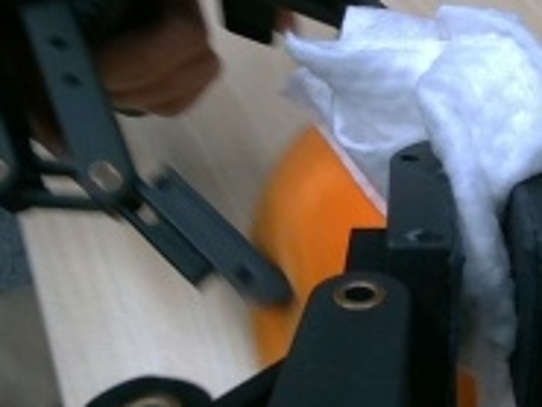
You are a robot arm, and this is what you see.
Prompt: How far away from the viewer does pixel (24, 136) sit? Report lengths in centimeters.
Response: Around 15.3 cm

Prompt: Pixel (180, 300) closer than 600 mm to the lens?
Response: Yes

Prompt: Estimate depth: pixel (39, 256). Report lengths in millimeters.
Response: Around 289 mm

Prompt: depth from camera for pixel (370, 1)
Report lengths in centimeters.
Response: Around 16.0 cm

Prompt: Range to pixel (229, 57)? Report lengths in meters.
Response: Around 0.336 m

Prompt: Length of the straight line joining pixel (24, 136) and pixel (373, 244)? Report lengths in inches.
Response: Around 3.8 in

